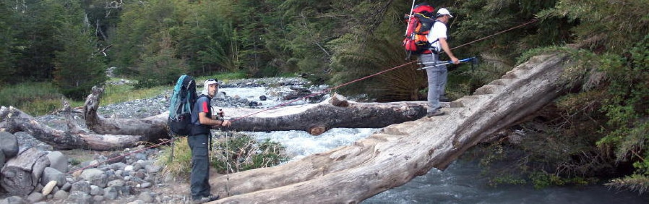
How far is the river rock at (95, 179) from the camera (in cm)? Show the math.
Endpoints: (83, 170), (107, 183)
Physical size: about 36.4 cm
Apparent size = sqrt((107 - 83)^2 + (183 - 170)^2) = 27 px
Focal length: about 540 px
Depth = focal length * physical size / apparent size = 540 * 36.4 / 27 = 728.0 cm
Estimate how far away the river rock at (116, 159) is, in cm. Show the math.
Endpoints: (106, 162), (125, 160)
Physical size: about 31.8 cm
Apparent size = sqrt((125 - 106)^2 + (162 - 160)^2) = 19 px
Depth = focal length * physical size / apparent size = 540 * 31.8 / 19 = 903.8 cm
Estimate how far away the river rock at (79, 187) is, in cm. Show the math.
Endpoints: (71, 185), (90, 188)
Physical size: about 24.8 cm
Apparent size = sqrt((90 - 71)^2 + (188 - 185)^2) = 19 px
Depth = focal length * physical size / apparent size = 540 * 24.8 / 19 = 704.8 cm
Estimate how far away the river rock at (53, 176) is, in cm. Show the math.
Endpoints: (41, 176), (65, 176)
Physical size: about 31.9 cm
Apparent size = 65 - 41 = 24 px
Depth = focal length * physical size / apparent size = 540 * 31.9 / 24 = 717.8 cm
